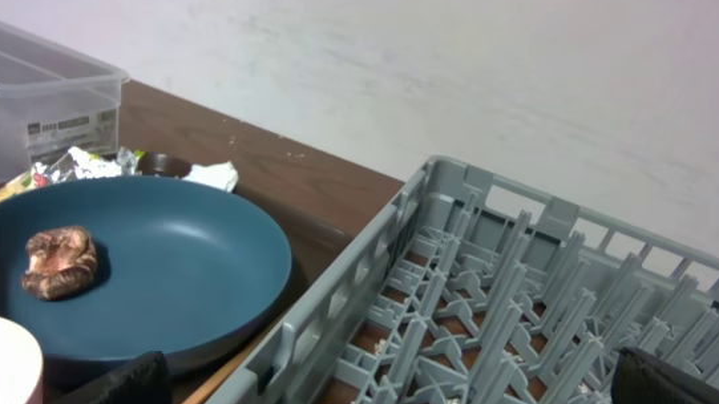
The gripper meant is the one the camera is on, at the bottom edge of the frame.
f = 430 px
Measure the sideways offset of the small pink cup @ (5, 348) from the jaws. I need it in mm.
Left 154 mm
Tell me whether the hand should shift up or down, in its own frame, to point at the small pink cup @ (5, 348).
Down
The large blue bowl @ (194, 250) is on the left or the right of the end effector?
Left
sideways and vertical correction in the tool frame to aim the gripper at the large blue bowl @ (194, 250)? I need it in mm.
Left 170 mm; down 97 mm
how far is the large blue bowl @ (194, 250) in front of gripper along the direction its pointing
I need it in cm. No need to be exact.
Around 25 cm
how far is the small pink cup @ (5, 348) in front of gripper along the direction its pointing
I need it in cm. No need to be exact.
Around 6 cm
